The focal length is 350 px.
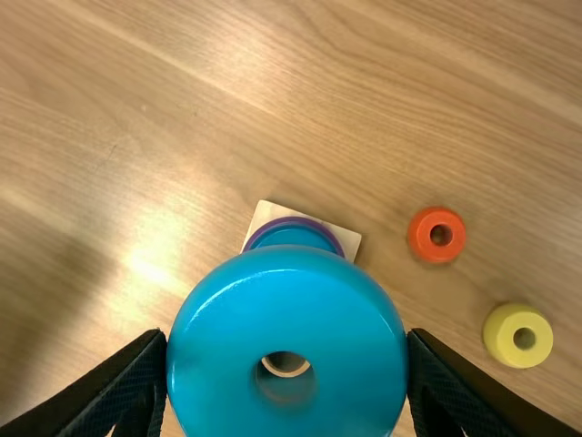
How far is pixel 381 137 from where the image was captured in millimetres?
287

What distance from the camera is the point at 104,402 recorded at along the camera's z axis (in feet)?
0.21

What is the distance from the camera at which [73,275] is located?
0.29 metres

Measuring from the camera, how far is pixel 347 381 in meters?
0.08

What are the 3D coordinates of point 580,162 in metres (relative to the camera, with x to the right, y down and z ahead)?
(0.239, -0.047, 0.283)

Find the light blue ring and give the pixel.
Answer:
[286,309]

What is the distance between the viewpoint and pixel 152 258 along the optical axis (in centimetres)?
29.2

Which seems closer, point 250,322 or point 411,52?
point 250,322

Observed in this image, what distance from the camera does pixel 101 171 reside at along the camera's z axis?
0.962ft

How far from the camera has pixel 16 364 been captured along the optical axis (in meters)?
0.30

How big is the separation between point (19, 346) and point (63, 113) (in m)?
0.20

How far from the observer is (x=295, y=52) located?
0.945 ft

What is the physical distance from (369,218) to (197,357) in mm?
225

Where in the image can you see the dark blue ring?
(293, 237)

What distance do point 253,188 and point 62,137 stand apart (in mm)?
167

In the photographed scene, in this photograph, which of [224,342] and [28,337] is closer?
[224,342]

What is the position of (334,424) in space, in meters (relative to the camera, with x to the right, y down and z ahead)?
(0.012, 0.050, 0.085)

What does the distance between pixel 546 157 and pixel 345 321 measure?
0.29 meters
